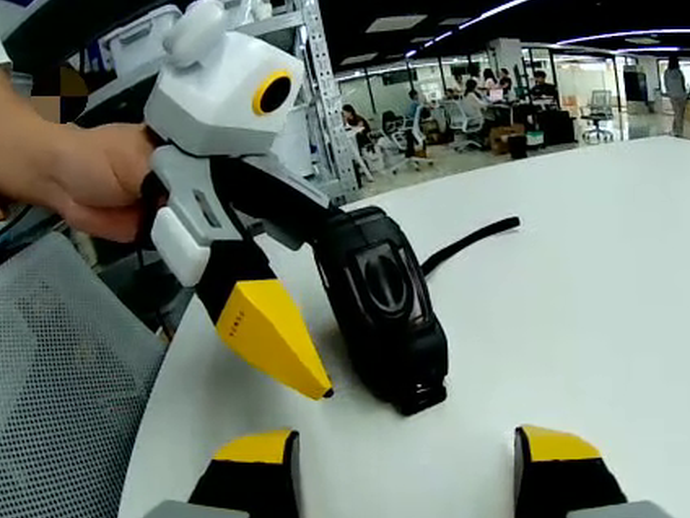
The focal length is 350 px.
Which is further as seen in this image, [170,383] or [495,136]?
[495,136]

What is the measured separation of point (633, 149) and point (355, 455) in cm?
80.0

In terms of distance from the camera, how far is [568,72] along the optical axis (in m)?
4.408

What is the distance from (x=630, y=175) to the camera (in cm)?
37.8

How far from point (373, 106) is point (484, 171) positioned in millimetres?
5536

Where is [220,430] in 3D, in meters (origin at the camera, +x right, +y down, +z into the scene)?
(-0.078, 0.099, 0.177)

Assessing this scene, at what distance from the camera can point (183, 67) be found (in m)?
0.145

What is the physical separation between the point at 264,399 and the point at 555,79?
6292 millimetres

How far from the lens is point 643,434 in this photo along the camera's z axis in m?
0.089

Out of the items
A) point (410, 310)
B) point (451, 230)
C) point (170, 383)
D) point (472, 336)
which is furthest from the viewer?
point (451, 230)

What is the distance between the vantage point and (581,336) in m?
0.157

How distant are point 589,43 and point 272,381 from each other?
7133mm

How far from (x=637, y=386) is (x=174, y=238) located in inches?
8.55

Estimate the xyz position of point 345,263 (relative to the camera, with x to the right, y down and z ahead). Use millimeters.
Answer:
(0, 2, 157)

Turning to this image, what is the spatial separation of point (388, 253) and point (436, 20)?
19.576ft

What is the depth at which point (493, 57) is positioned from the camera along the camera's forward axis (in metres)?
4.825

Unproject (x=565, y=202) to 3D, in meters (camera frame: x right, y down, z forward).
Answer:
(0.256, -0.069, 0.341)

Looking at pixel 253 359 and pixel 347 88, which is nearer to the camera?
pixel 253 359

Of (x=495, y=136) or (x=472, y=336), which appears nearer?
(x=472, y=336)

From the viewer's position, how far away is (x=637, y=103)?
382.8cm

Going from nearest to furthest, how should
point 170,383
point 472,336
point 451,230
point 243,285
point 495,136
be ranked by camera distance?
point 243,285 → point 472,336 → point 170,383 → point 451,230 → point 495,136

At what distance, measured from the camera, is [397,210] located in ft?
1.518

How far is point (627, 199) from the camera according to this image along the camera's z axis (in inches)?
11.95
